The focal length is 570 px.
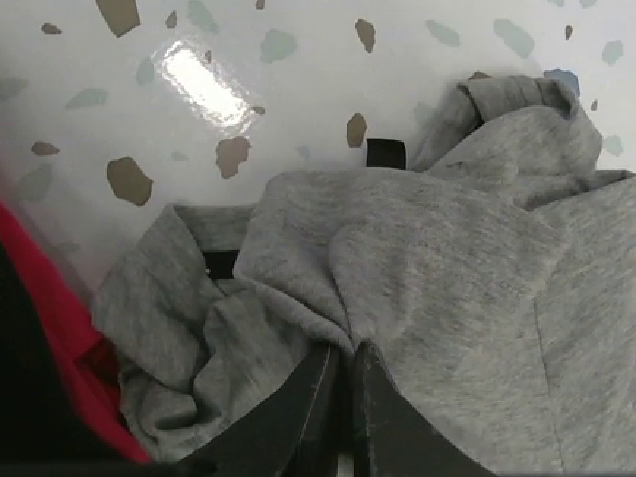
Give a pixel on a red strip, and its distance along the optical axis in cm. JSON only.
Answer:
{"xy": [56, 306], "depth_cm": 19.3}

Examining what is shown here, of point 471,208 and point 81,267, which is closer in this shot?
point 471,208

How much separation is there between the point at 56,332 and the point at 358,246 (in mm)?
101

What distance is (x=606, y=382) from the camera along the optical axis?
216 millimetres

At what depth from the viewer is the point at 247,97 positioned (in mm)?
225

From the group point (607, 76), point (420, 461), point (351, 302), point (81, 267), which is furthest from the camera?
point (607, 76)

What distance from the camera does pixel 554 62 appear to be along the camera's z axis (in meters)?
0.242

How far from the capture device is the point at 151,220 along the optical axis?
0.224m

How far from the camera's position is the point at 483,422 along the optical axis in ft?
0.656

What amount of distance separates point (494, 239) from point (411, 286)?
34 mm

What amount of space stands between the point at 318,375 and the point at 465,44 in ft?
0.572

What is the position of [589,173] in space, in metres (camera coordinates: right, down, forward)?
(0.110, -0.026, 0.220)

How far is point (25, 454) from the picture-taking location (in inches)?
6.69

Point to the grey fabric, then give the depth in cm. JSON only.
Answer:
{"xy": [486, 269], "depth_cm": 18.1}

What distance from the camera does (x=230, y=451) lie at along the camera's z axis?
0.262 ft

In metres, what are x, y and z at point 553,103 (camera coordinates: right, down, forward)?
(0.097, -0.056, 0.226)

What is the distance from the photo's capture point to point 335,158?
0.232 m

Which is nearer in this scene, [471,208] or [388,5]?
[471,208]

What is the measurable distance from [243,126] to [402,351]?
0.108 m
